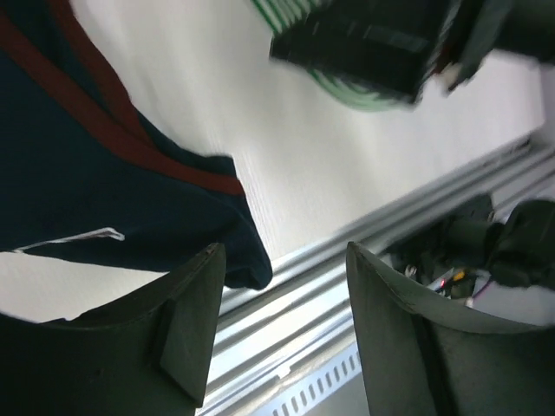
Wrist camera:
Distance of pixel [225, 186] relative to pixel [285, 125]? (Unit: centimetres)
10 cm
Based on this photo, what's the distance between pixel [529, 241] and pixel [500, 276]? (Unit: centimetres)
5 cm
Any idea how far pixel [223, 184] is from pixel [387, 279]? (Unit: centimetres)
17 cm
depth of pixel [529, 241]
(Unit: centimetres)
32 cm
